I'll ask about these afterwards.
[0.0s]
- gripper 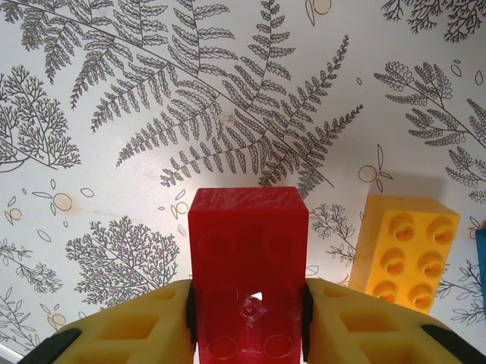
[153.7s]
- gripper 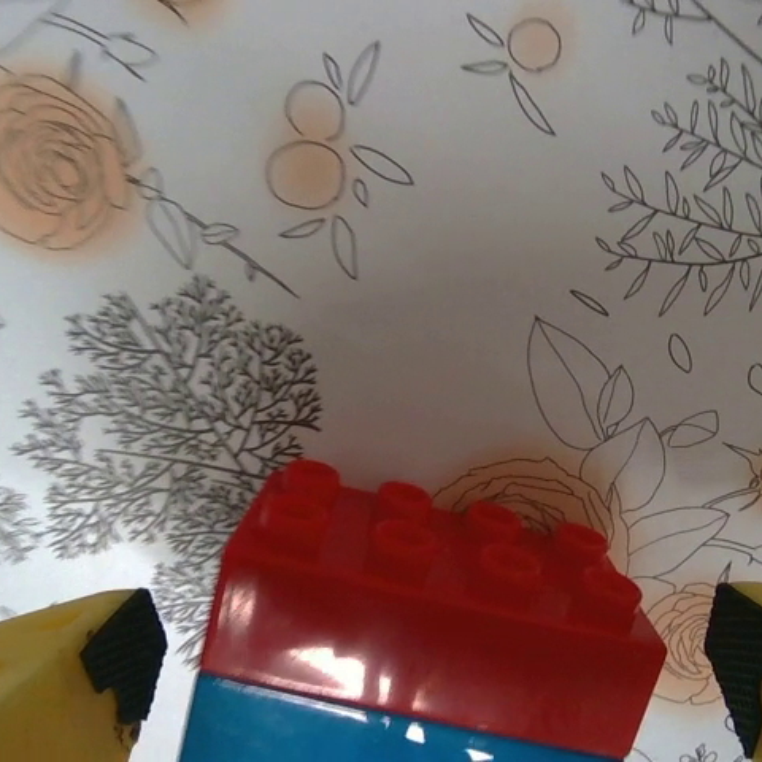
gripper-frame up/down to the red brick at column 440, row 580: 0.7 cm up
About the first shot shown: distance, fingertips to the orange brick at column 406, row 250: 7.4 cm
